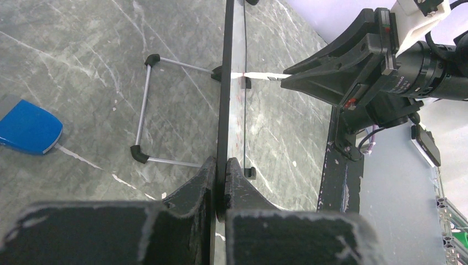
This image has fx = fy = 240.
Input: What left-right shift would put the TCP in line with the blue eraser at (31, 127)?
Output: left: 7.2 in
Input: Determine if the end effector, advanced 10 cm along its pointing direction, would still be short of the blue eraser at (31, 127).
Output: no
